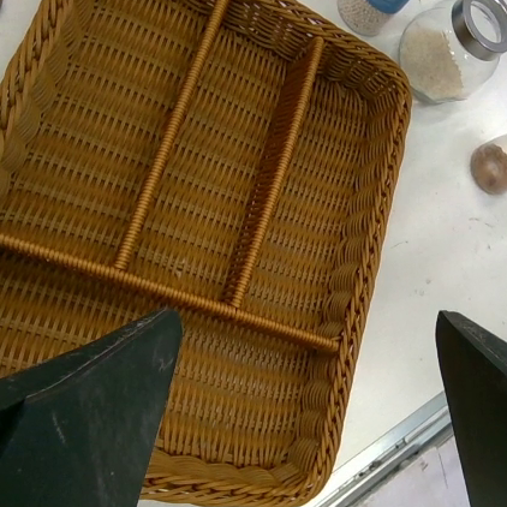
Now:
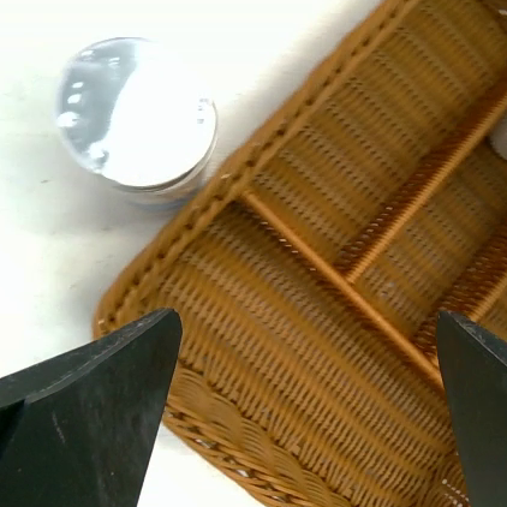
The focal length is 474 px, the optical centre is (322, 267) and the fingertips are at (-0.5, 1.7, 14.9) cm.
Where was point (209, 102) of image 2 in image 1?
out of view
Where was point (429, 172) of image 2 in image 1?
[157, 151]
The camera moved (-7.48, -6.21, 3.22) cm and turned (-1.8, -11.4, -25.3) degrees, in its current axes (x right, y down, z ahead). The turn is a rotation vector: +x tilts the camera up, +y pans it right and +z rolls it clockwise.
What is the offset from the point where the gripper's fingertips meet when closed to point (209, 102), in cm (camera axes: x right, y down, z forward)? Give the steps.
Match in image 1: out of view, so can't triangulate
Depth by eye ≈ 18.4 cm
Right of the camera = (x - centre x) × depth / focal length = (209 - 322) × 18.4 / 474 = -4.4 cm
Down from the camera = (y - centre y) × depth / focal length = (102 - 267) × 18.4 / 474 = -6.4 cm
Offset = (right, down, depth) - fingertips = (-4.4, -6.4, 18.4) - (-0.5, 1.7, 14.9) = (-3.9, -8.1, 3.5) cm
Between the fingers? no
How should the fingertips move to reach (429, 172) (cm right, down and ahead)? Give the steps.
Match in image 1: (157, 151)
Lens distortion: small
Without the rotation = (157, 151) rotated by (1.8, 11.4, 25.3) degrees = (319, 102)
Disparity in x = 319 - 429 = -110 px
Pixels from centre = 319 - 322 = -3 px
Depth = (focal length × move right - pixels from centre × move ahead) / disparity = (474 × (-7.48) - (-3) × 3.22) / (-110) = (-3545.52 - (-9.66)) / (-110) = -3535.86 / (-110) = 32.1 cm
Right of the camera = (x - centre x) × depth / focal length = (429 - 322) × 32.1 / 474 = 7.2 cm
Down from the camera = (y - centre y) × depth / focal length = (172 - 267) × 32.1 / 474 = -6.4 cm
Offset = (right, down, depth) - fingertips = (7.2, -6.4, 32.1) - (-0.5, 1.7, 14.9) = (7.7, -8.1, 17.2) cm
Between the fingers? no
